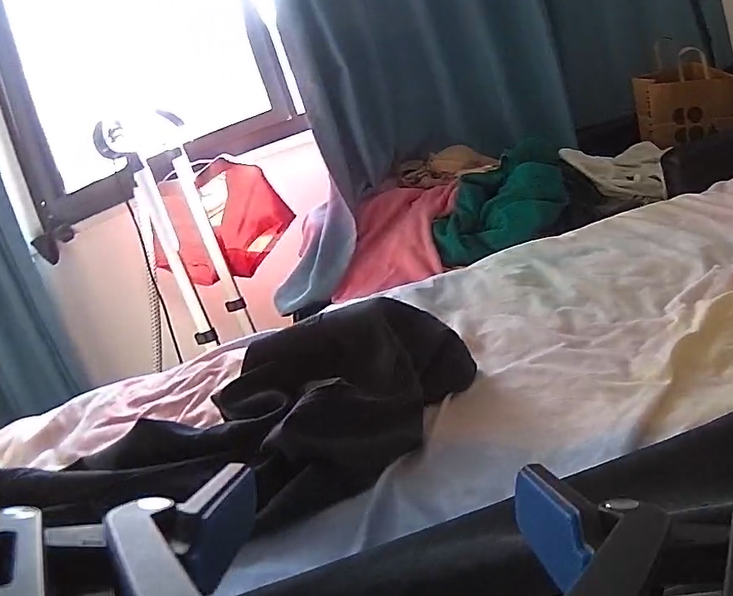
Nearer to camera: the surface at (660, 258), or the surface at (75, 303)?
The surface at (660, 258)
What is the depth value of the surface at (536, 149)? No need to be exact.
~5 feet
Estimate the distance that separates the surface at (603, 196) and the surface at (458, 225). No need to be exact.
~1 foot
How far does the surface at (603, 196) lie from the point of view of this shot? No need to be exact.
~4 feet
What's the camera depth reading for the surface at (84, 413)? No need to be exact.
~2 feet
